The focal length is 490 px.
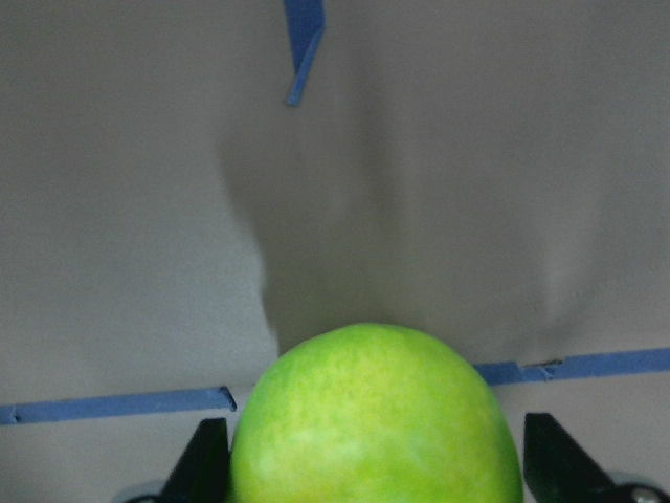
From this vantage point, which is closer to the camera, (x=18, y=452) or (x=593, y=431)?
(x=593, y=431)

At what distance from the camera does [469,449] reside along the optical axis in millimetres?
128

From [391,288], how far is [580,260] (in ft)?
0.191

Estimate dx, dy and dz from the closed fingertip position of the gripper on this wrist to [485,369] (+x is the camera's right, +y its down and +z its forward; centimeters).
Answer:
(3.9, -1.7, 0.7)

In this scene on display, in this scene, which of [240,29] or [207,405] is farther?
[207,405]

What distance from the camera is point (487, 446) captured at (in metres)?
0.131

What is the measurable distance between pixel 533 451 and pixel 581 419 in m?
0.048

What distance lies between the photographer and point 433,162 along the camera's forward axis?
0.456 ft

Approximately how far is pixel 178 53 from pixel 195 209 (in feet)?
0.145

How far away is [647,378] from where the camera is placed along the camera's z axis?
0.165 m

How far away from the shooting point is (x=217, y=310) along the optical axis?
0.540 ft

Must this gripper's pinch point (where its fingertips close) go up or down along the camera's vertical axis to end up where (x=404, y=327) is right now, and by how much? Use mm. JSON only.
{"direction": "up", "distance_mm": 32}

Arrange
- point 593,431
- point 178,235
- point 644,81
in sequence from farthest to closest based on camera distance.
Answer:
point 593,431, point 178,235, point 644,81

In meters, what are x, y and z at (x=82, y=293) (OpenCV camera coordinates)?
(-0.087, 0.014, 0.165)

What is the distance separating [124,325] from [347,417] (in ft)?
0.293

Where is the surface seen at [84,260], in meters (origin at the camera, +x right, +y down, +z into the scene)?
(-0.083, 0.003, 0.160)

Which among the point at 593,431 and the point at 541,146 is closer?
the point at 541,146

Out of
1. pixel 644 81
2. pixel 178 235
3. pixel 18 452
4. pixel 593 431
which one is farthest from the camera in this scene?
pixel 18 452

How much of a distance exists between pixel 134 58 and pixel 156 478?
16.3cm

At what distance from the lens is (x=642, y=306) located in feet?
0.505

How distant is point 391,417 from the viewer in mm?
127

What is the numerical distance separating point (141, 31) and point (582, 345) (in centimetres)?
16.4

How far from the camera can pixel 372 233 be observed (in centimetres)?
14.9

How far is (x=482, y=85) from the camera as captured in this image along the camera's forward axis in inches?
5.10

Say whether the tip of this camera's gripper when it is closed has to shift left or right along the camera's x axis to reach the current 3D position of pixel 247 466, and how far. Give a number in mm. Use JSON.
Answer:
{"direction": "left", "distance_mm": 36}

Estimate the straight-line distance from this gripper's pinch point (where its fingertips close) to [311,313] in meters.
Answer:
0.042

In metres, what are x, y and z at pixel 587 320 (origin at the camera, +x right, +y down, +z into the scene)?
(0.081, 0.022, 0.157)
